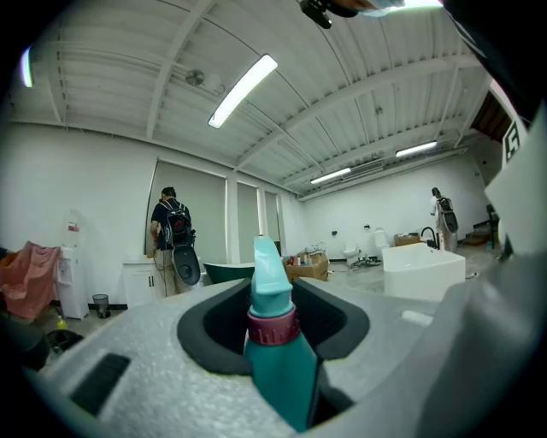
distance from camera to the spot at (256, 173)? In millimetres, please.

3343 millimetres.

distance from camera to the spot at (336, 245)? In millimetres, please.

4176 millimetres.

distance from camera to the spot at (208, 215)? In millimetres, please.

2537 millimetres.

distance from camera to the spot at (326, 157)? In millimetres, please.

3048 millimetres.

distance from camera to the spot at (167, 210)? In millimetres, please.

1275 millimetres.

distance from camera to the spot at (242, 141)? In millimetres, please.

2364 millimetres.

